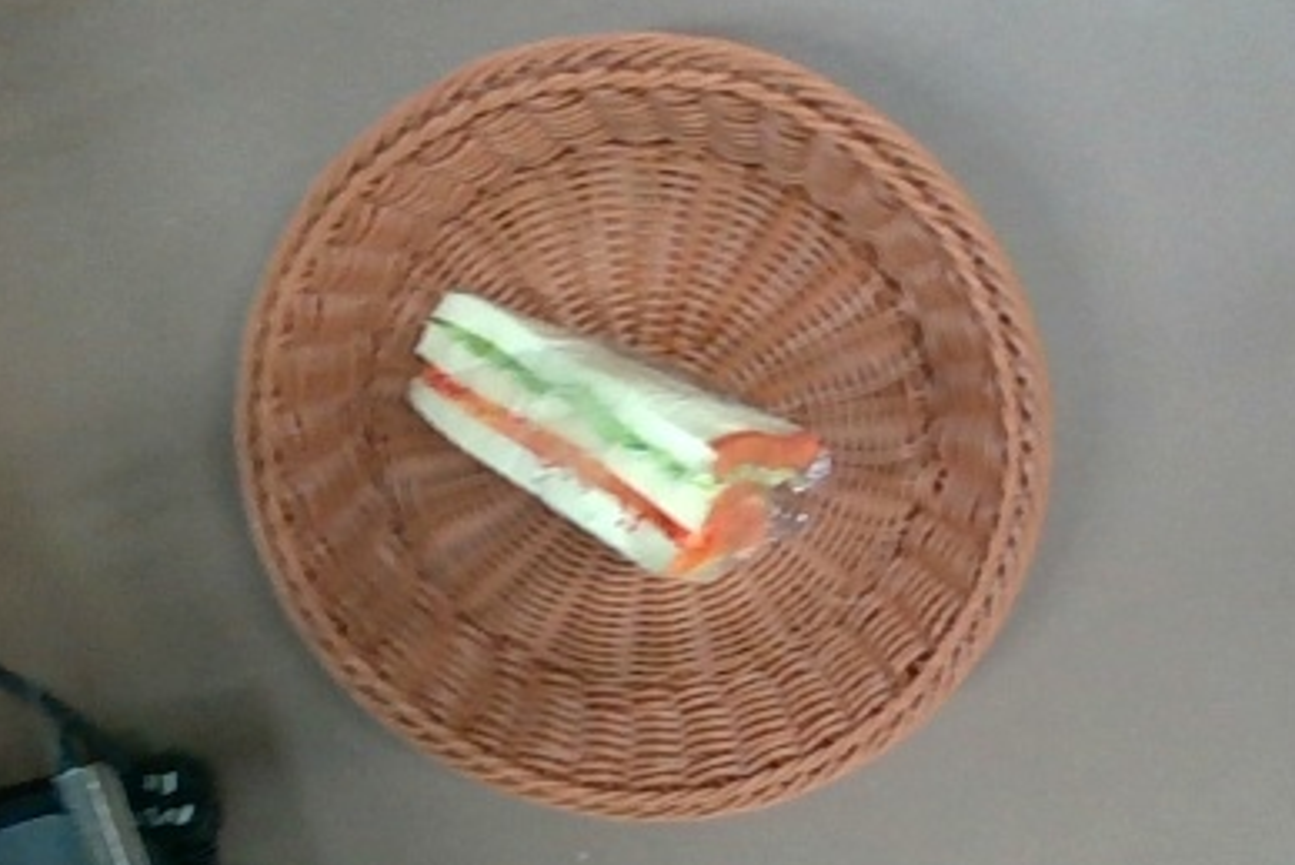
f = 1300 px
The round reddish-brown basket at (332,556) is roughly 292 millimeters across.
Depth-wise, of the round reddish-brown basket at (332,556) and the sandwich at (612,439), the nearer is the sandwich.
